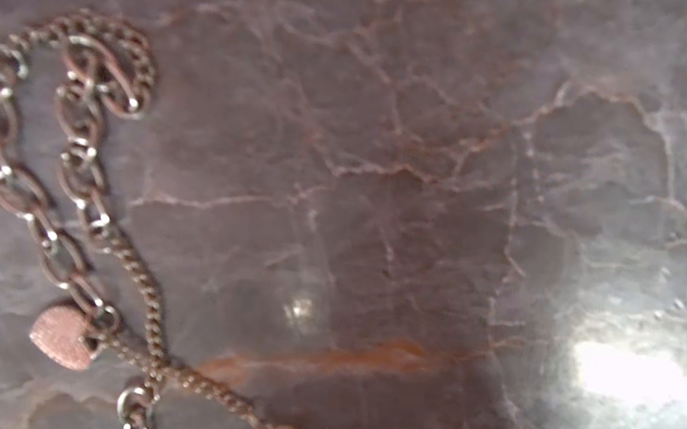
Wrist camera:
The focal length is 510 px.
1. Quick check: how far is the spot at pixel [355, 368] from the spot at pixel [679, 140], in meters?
Roughly 0.066 m
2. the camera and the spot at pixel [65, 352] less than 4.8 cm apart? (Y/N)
N
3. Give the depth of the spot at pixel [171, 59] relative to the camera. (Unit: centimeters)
Roughly 8.5 cm
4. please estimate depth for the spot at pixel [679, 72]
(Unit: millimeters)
Roughly 70 mm
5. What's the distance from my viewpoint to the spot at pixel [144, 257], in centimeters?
Roughly 9.5 cm
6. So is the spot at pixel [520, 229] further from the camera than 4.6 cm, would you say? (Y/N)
Y
